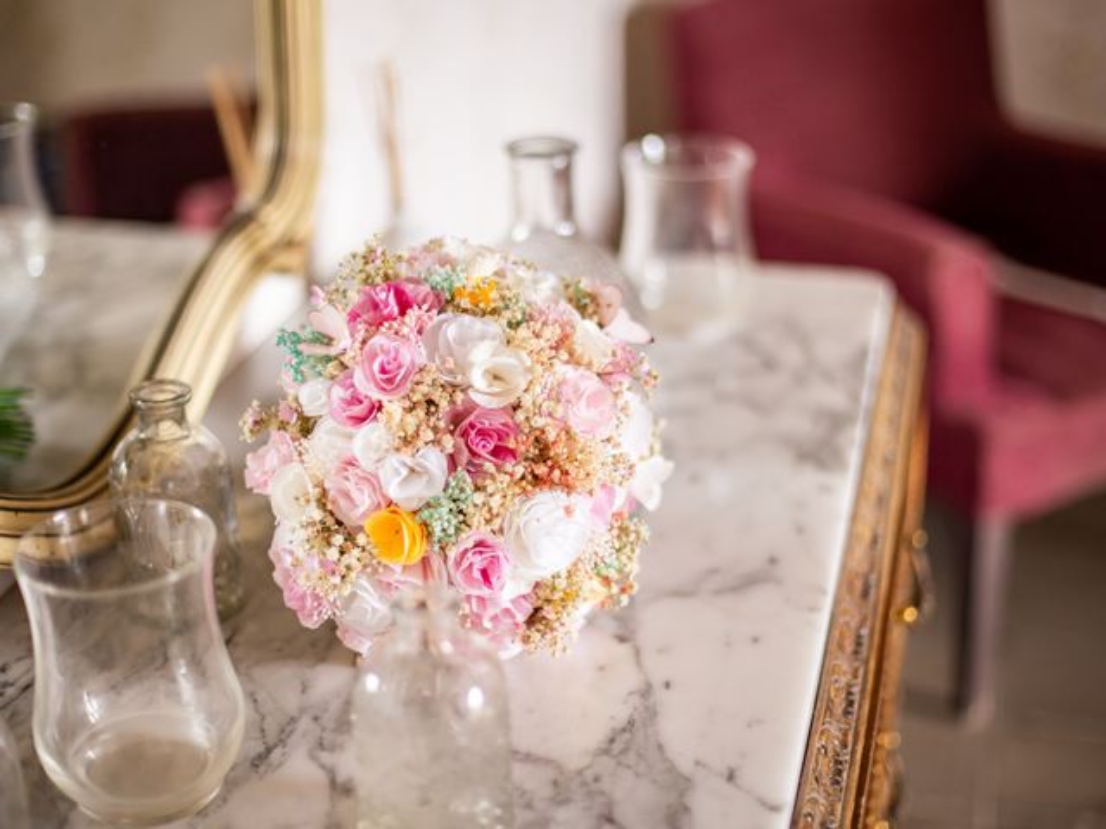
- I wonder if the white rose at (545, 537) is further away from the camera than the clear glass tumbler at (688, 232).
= no
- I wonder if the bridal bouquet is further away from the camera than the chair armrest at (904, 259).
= no
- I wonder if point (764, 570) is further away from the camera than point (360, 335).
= yes
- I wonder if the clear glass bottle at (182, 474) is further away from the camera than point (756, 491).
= no
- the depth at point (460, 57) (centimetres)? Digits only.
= 184
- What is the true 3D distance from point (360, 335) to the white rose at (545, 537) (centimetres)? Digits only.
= 14
